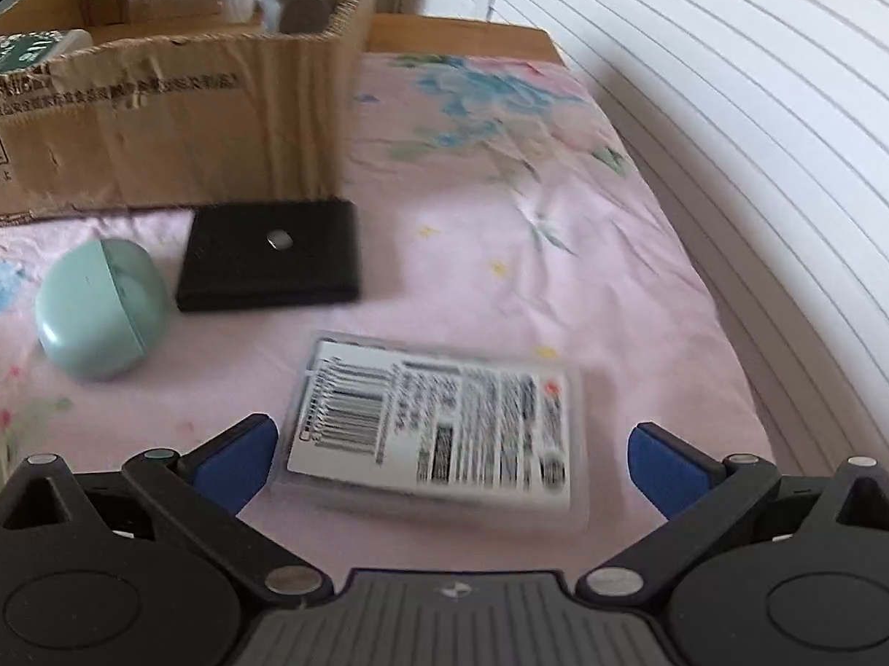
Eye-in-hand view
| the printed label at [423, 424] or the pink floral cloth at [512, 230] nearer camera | The printed label. |
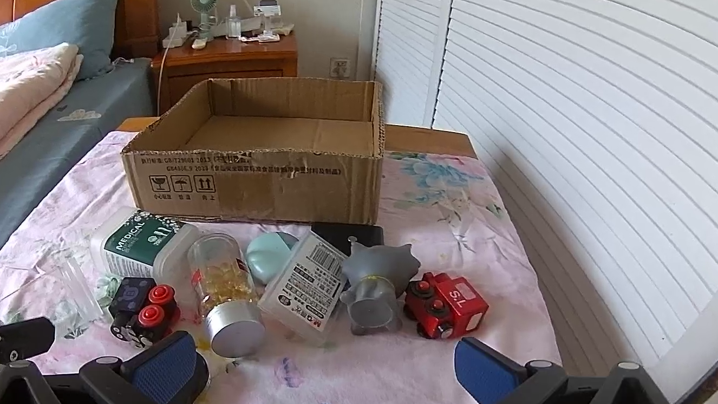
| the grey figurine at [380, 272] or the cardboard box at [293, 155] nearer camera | The grey figurine. |
